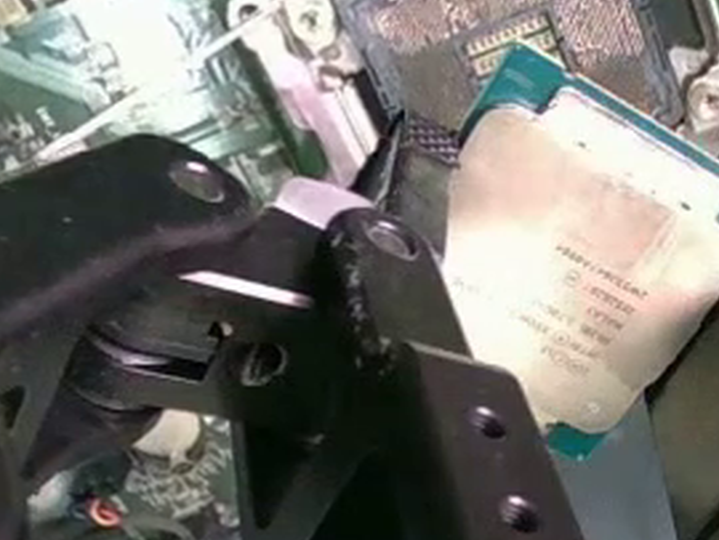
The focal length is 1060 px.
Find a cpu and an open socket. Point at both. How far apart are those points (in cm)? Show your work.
Cpu: pixel (600, 277), depth ≈ 15.1 cm
Open socket: pixel (507, 9), depth ≈ 21.6 cm
Difference in the image plane ≈ 5.9 cm
Depth difference = 21.6 - 15.1 = 6.5 cm
Total distance = √(difference in the image plane² + depth difference²) = √(5.9² + 6.5²) = 8.8 cm
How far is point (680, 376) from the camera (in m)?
0.156
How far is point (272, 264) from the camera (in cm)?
11.3
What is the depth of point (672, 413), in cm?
15.3
